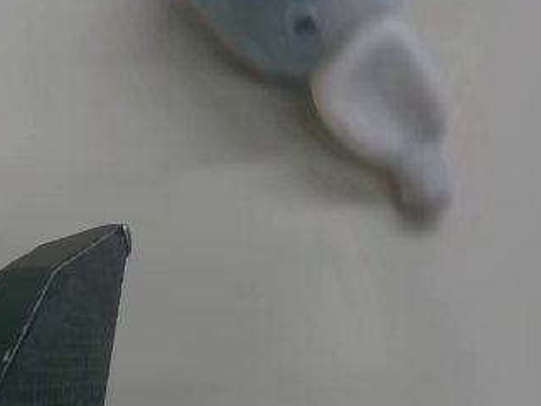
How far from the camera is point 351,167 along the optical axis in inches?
7.66

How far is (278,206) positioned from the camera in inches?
7.26

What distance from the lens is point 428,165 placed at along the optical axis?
196 mm

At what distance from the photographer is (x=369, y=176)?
19.3 centimetres

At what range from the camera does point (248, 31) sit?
7.49 inches

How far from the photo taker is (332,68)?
0.629 feet

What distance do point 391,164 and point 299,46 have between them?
4.4 centimetres

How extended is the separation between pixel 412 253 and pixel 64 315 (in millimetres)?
122

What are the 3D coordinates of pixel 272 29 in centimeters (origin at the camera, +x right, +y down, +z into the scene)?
(0.0, -4.9, 18.7)

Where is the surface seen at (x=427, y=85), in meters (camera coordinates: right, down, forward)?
(0.047, -0.035, 0.198)

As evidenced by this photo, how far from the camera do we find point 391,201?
7.46 inches

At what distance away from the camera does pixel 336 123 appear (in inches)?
7.67

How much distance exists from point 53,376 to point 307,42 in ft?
0.457

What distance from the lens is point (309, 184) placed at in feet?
0.622

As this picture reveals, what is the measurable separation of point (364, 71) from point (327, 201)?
0.129 feet

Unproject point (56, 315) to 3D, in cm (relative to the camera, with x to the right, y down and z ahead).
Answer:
(-2.3, 1.2, 7.2)
